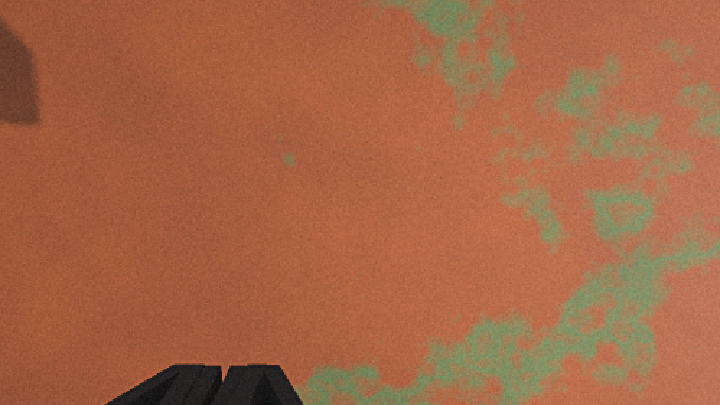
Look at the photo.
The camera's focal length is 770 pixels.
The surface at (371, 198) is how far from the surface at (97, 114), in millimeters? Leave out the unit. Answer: 60
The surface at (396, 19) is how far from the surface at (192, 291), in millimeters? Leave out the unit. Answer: 74
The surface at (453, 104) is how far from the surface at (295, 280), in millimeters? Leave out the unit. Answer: 52
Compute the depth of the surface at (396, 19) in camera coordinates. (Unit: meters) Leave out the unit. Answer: 0.152
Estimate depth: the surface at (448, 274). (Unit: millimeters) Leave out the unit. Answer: 167
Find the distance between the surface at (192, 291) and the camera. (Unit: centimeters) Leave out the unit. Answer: 17.3
